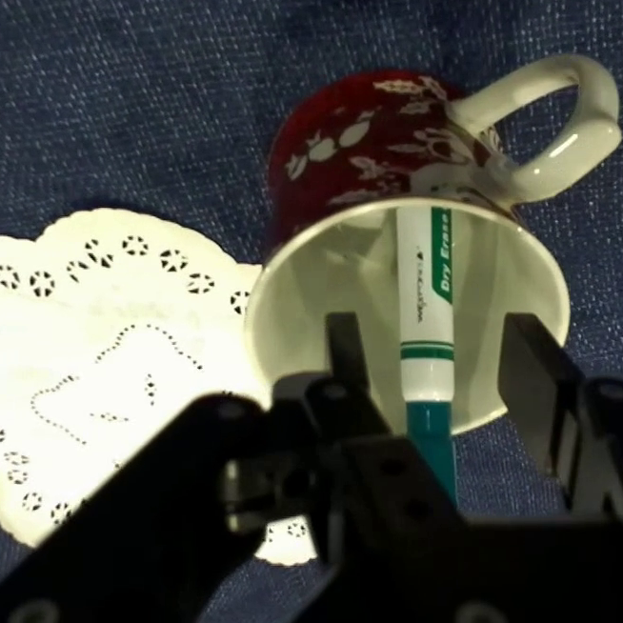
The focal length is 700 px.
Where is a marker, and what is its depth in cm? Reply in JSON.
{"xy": [425, 221], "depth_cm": 22.2}
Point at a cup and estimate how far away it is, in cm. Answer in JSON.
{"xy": [387, 143], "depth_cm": 19.9}
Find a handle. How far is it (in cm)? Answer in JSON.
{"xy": [531, 181], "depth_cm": 17.7}
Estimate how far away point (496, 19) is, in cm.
23.2
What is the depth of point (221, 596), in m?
0.456
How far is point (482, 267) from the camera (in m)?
0.229
